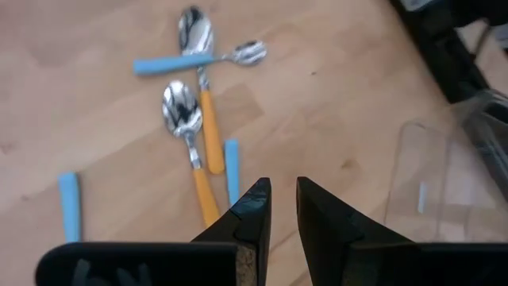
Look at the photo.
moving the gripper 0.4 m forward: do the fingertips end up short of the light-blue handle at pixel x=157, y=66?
No.
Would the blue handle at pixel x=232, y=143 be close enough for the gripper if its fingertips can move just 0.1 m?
No.
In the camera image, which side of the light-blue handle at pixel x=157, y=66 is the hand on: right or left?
Right.
